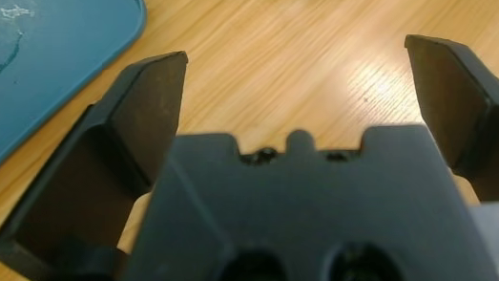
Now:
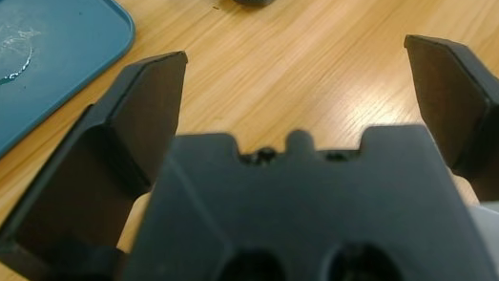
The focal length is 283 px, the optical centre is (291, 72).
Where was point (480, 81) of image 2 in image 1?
on the gripper
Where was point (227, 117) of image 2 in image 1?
[264, 124]
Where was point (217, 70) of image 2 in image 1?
[249, 64]
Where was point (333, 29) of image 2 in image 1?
[392, 13]
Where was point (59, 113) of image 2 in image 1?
[59, 115]
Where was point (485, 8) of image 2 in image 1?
out of view
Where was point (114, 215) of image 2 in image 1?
on the gripper
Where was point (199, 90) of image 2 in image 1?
[229, 89]
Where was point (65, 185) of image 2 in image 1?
on the gripper
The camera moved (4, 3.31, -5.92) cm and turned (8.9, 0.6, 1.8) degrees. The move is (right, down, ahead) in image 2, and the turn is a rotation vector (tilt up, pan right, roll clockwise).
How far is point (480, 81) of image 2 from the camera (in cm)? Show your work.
Same point in image 1: it moves with the camera, so can't triangulate
Depth by eye ~ 7.8 cm
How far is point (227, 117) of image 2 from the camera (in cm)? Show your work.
Same point in image 1: (264, 124)
Lens distortion: small
With the camera's turn undone = (264, 124) rotated by (-8.9, -0.6, -1.8) degrees = (262, 172)
Parallax in y = 172 - 117 = 55 px
Pixels from centre = 172 - 72 = 100 px
Depth = (focal length * move down - pixels from centre * move ahead) / parallax = (283 * 3.31 - 100 * (-5.92)) / 55 = (936.73 - (-592)) / 55 = 1528.73 / 55 = 27.8 cm
